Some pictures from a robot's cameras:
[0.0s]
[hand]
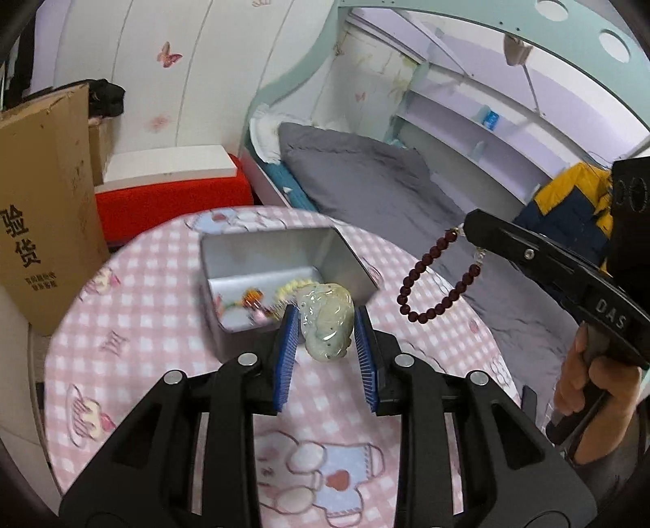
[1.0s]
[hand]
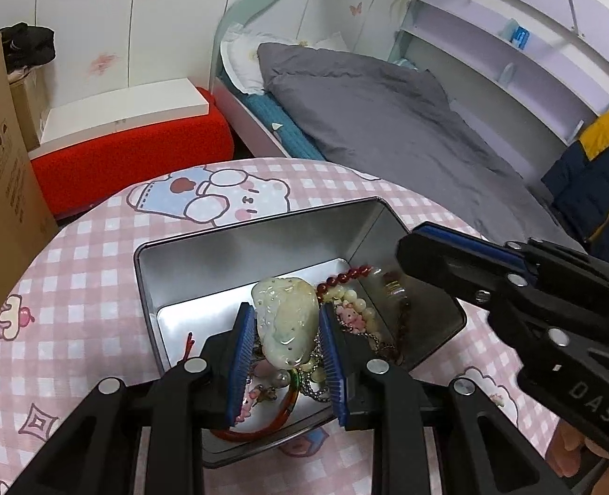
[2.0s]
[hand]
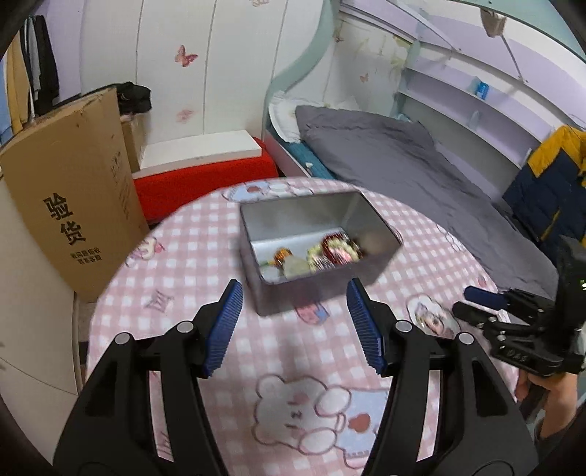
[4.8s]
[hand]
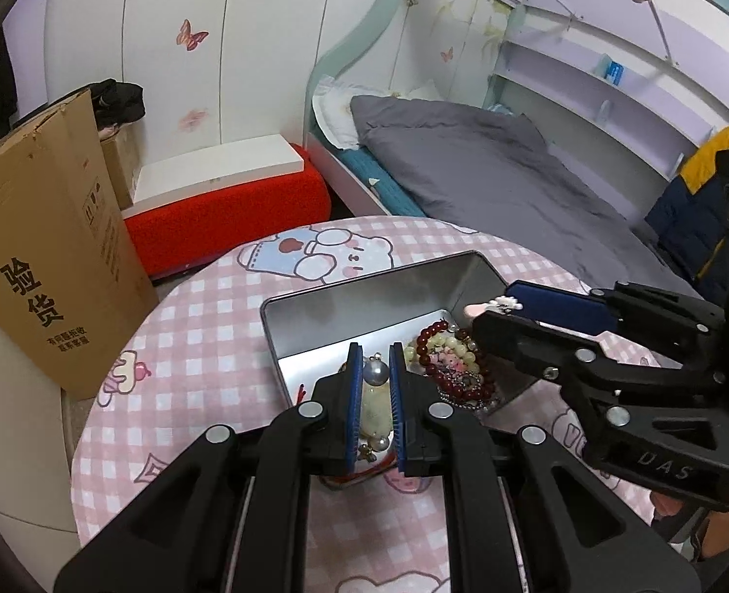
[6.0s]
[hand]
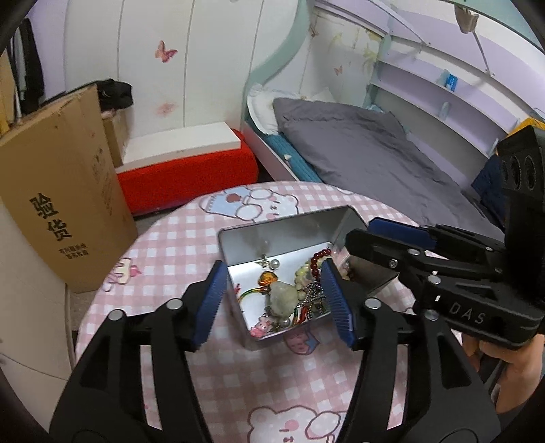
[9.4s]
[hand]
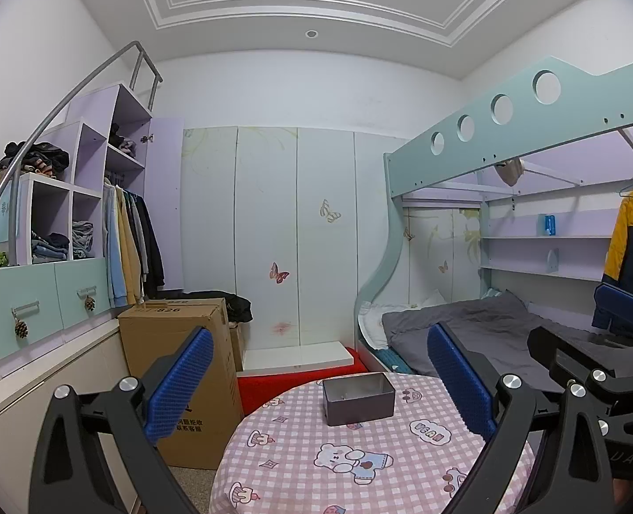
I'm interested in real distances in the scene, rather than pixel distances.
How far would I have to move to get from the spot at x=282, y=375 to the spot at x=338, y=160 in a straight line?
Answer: About 54.5 inches.
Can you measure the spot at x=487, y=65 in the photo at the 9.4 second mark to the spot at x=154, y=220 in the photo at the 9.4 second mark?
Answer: About 112.1 inches.
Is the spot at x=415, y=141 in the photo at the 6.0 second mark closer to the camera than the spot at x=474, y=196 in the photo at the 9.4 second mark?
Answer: Yes.
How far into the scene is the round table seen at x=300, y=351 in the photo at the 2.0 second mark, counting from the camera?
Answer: About 7.2 inches.
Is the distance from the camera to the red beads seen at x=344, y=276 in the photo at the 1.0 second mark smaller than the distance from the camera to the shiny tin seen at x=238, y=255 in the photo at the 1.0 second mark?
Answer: No.
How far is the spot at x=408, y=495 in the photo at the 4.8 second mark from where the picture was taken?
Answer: About 5.9 inches.
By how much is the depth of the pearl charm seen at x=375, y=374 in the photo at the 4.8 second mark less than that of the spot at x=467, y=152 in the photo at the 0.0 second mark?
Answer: 49.4 inches.
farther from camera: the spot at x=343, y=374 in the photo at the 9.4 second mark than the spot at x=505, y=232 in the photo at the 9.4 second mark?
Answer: No.
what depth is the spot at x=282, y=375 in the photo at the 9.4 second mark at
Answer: About 55.2 inches.
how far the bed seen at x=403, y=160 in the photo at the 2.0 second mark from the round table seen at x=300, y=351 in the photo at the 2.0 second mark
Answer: About 43.6 inches.
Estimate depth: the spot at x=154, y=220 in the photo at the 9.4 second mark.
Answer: About 56.9 inches.
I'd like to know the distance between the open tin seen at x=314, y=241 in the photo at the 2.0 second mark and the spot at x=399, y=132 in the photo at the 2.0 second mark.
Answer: About 52.9 inches.
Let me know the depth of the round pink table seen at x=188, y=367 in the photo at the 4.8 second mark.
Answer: About 7.0 inches.
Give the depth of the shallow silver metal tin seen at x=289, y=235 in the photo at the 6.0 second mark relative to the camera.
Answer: About 8.4 inches.
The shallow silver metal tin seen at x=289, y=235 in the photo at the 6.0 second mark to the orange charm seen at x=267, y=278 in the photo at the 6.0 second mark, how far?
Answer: About 2.0 inches.
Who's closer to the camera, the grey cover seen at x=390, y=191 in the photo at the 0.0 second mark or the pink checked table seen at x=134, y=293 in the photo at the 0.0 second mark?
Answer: The pink checked table.
